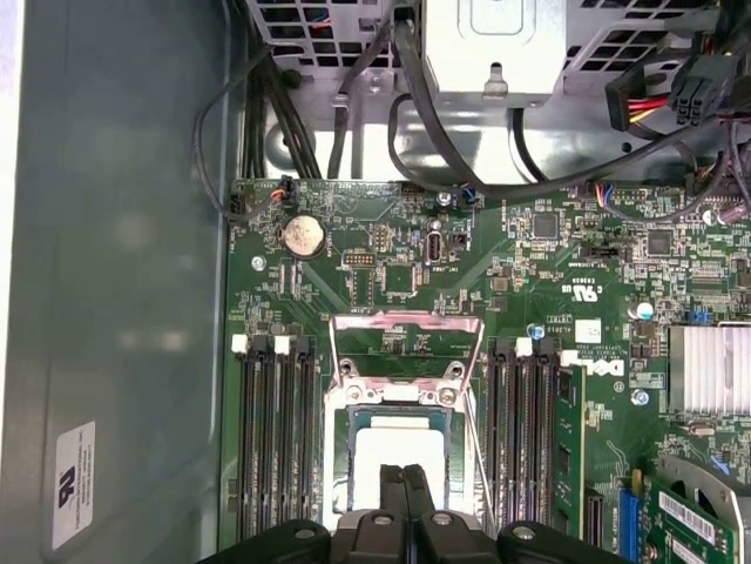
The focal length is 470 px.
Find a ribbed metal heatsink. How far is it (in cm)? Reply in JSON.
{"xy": [710, 371], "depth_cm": 22.1}
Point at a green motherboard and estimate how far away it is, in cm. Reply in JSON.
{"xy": [387, 283], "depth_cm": 23.7}
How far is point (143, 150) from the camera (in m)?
0.16
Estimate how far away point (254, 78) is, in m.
0.26
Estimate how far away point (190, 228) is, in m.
0.20
